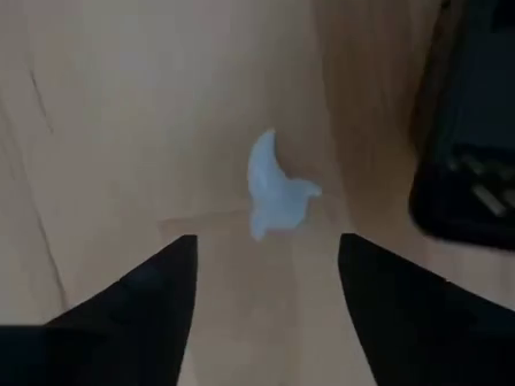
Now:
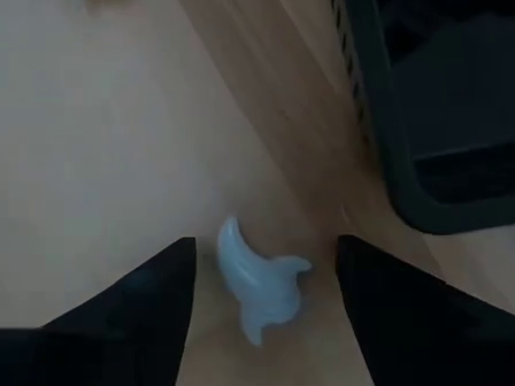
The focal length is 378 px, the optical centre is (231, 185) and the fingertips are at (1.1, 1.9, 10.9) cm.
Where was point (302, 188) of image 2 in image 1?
[340, 129]
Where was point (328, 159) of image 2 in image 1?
[375, 100]
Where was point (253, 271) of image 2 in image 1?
[273, 181]
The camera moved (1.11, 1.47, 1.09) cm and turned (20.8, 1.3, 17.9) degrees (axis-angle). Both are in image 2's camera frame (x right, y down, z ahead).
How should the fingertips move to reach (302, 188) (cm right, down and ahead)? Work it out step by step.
Match in image 1: (340, 129)
Lens distortion: small
With the camera's turn undone = (340, 129) rotated by (-20.8, -1.3, -17.9) degrees = (330, 236)
Disparity in y = 236 - 188 = 48 px
Pixels from centre = 236 - 185 = 51 px
Depth = (focal length * move down - pixels from centre * move ahead) / disparity = (378 * 1.47 - 51 * 1.09) / 48 = (555.66 - 55.59) / 48 = 500.07 / 48 = 10.4 cm
Right of the camera = (x - centre x) * depth / focal length = (302 - 231) * 10.4 / 378 = 2.0 cm
Down from the camera = (y - centre y) * depth / focal length = (188 - 185) * 10.4 / 378 = 0.1 cm
Offset = (right, down, depth) - fingertips = (2.0, 0.1, 10.4) - (1.1, 1.9, 10.9) = (0.9, -1.8, -0.5) cm
Between the fingers? no
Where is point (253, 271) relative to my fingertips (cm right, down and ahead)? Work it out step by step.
Match in image 1: (273, 181)
Lens distortion: small
With the camera's turn undone = (273, 181) rotated by (-20.8, -1.3, -17.9) degrees = (285, 309)
Disparity in y = 309 - 271 = 38 px
Pixels from centre = 309 - 185 = 124 px
Depth = (focal length * move down - pixels from centre * move ahead) / disparity = (378 * 1.47 - 124 * 1.09) / 38 = (555.66 - 135.16) / 38 = 420.5 / 38 = 11.1 cm
Right of the camera = (x - centre x) * depth / focal length = (253 - 231) * 11.1 / 378 = 0.6 cm
Down from the camera = (y - centre y) * depth / focal length = (271 - 185) * 11.1 / 378 = 2.5 cm
Offset = (right, down, depth) - fingertips = (0.6, 2.5, 11.1) - (1.1, 1.9, 10.9) = (-0.5, 0.6, 0.2) cm
Between the fingers? yes
